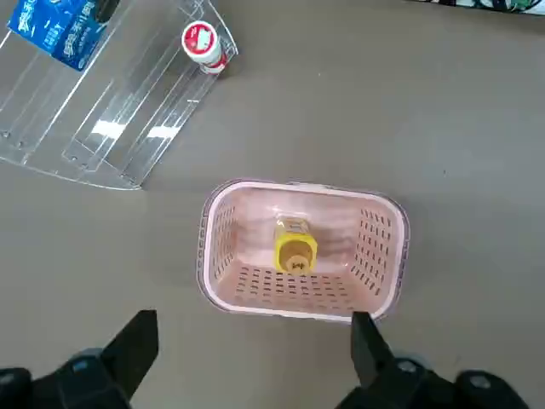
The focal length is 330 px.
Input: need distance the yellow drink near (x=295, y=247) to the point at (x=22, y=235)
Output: 55.2 centimeters.
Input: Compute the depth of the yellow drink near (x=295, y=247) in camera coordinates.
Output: 45.4 centimeters.
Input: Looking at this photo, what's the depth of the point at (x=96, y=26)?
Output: 38.8 centimeters.
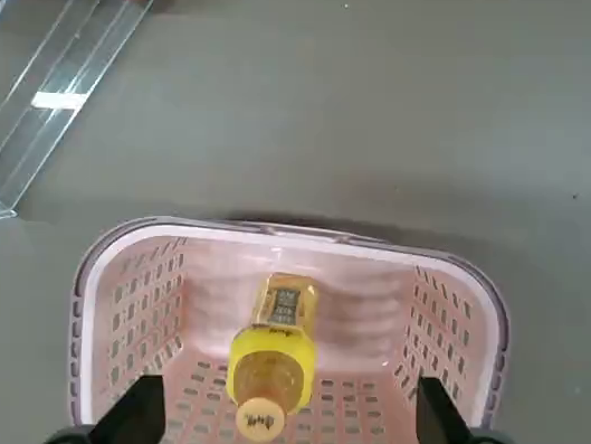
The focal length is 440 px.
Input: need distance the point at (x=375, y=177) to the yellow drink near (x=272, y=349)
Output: 22.8 centimeters.
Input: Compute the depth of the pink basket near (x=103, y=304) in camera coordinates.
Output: 30.3 centimeters.
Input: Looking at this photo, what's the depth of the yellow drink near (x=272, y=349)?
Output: 28.9 centimeters.
